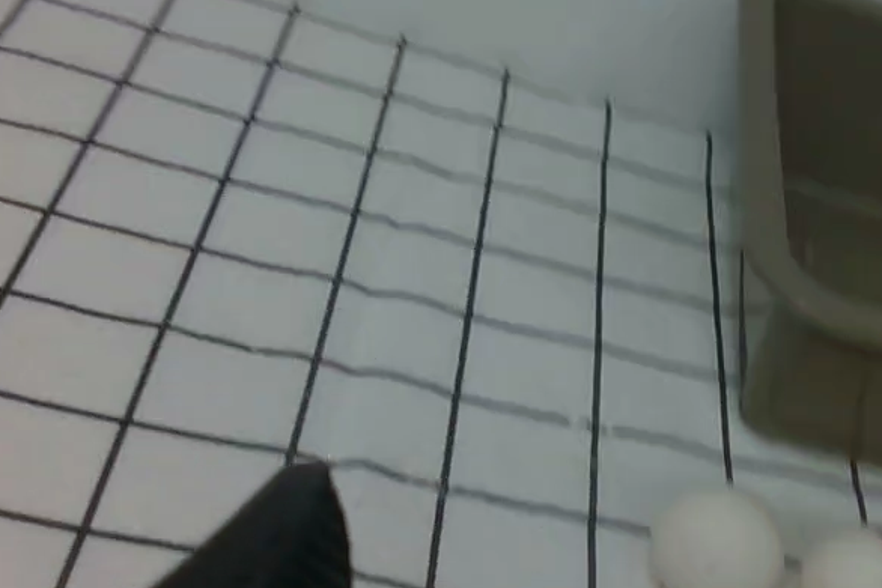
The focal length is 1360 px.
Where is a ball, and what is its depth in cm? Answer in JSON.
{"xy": [715, 534], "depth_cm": 39.2}
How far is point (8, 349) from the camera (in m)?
0.401
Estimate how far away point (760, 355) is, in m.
0.454
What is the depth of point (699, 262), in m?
0.544
